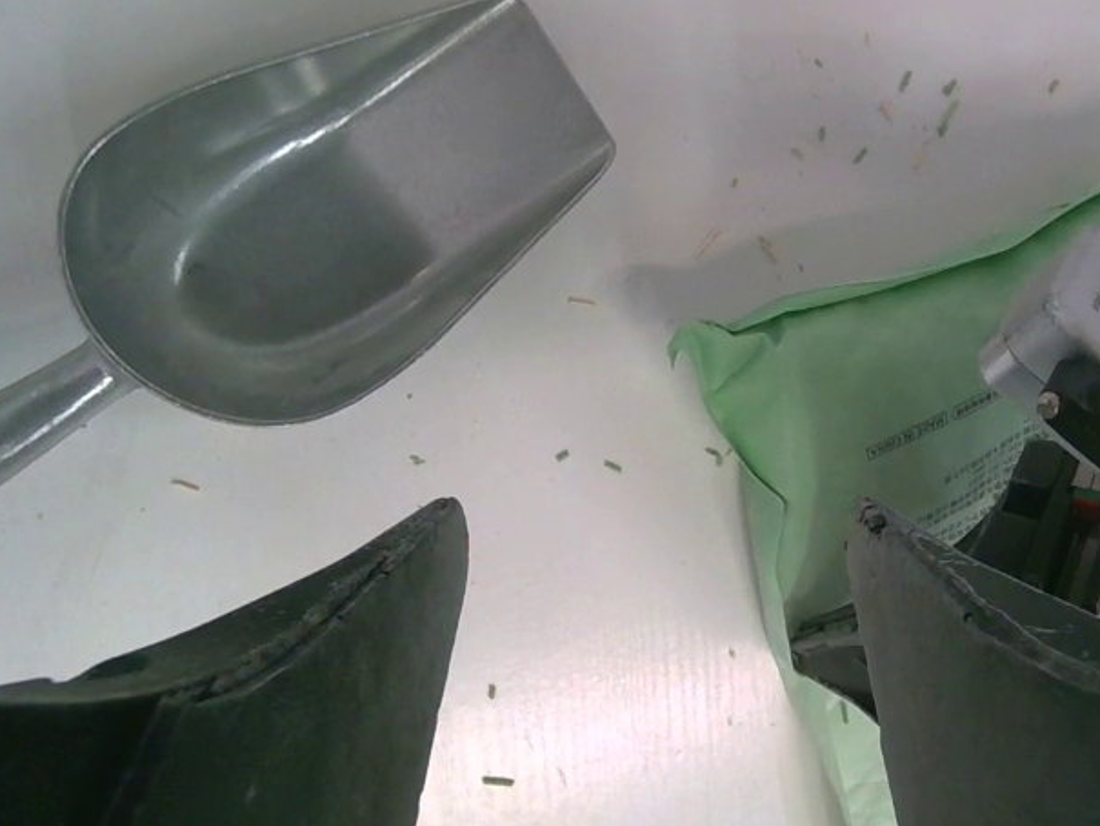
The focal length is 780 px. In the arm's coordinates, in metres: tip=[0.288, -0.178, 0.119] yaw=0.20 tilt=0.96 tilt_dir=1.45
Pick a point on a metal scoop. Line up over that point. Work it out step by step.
Metal scoop: pixel (304, 210)
Going straight down, the gripper lands at: (517, 481)
Offset right in the picture ~ -0.063 m
Offset up in the picture ~ 0.077 m
Picture right, in the arm's axes = (cos(yaw), sin(yaw)) = (cos(0.20), sin(0.20)) = (0.980, 0.199)
Picture up, in the arm's axes = (-sin(yaw), cos(yaw)) = (-0.199, 0.980)
Move = offset right * picture right + offset up * picture up = -0.063 * (0.980, 0.199) + 0.077 * (-0.199, 0.980) = (-0.077, 0.063) m
Goal = tip + move = (0.288, -0.178) + (-0.077, 0.063) = (0.211, -0.115) m
Length of the move = sqrt((-0.077)**2 + 0.063**2) = 0.099 m
Lined up before the move (within 0.02 m)? 0.099 >= 0.02, so no
